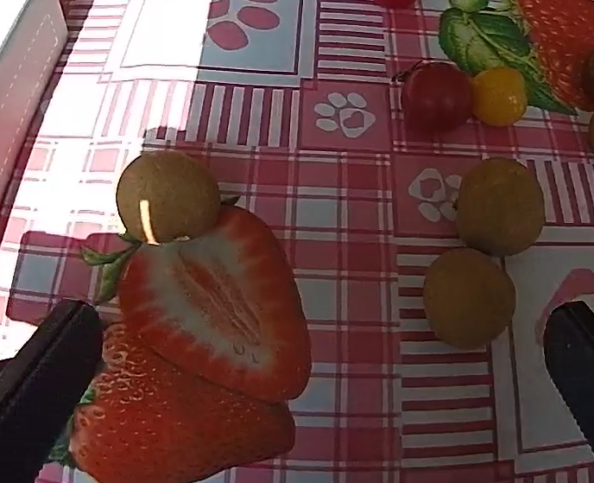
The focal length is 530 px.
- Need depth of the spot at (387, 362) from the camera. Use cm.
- 13.6 cm.
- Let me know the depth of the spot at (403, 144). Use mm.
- 163 mm.
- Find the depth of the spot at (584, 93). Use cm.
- 17.4 cm.
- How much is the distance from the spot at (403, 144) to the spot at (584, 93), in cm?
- 7.8 cm.
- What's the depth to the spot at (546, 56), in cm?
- 18.0 cm.
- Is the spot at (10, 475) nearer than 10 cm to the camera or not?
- Yes.
